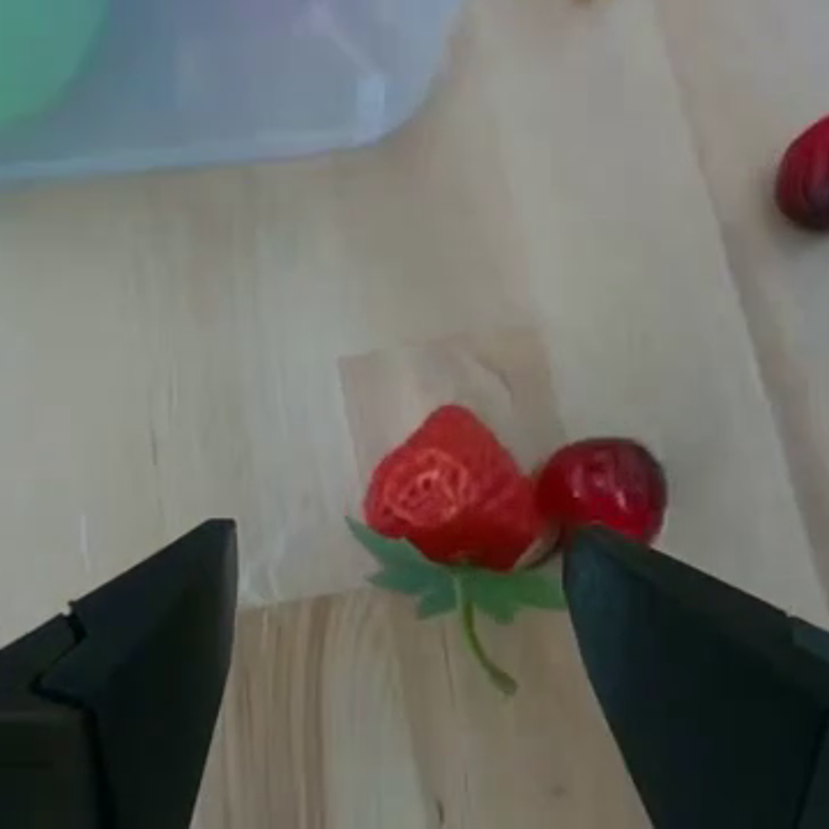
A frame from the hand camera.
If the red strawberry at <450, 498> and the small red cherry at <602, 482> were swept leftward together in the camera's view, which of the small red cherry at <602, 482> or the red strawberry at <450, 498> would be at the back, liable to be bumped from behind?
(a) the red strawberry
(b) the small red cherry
(b)
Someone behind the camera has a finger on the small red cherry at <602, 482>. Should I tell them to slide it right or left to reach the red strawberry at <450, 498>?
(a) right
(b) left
(b)
